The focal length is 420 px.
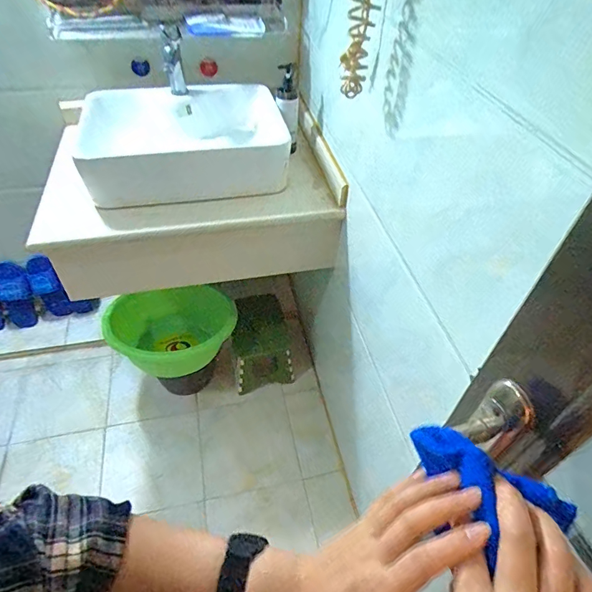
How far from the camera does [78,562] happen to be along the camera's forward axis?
27.9cm

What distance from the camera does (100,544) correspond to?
0.294m

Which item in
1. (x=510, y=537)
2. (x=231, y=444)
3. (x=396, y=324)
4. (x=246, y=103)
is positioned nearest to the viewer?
(x=510, y=537)

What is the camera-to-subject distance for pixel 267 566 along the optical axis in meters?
0.304

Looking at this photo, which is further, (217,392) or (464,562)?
(217,392)

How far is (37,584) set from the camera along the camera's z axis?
25.4cm

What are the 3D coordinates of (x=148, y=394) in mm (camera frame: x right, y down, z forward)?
(-506, 339, 1446)

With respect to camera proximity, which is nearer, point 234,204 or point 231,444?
point 234,204

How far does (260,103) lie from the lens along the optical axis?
46.23 inches

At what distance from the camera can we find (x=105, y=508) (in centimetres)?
31.8

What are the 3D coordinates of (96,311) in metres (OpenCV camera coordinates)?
(-0.759, 0.060, 1.600)

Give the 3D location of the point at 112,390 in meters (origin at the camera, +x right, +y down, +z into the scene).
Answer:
(-0.631, 0.325, 1.448)

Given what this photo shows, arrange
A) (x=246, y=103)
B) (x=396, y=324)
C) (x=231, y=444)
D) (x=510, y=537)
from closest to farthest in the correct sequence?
(x=510, y=537), (x=396, y=324), (x=246, y=103), (x=231, y=444)

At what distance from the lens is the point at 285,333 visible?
58.53 inches

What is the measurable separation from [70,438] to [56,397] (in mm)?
163

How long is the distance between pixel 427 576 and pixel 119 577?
20.3cm

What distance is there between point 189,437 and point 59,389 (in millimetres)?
497

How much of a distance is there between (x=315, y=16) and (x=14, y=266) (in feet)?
4.083

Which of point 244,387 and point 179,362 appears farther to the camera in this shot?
point 244,387

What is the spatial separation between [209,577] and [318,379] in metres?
1.184

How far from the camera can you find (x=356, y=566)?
0.286 m

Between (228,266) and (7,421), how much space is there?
3.307 feet

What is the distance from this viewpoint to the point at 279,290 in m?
1.476
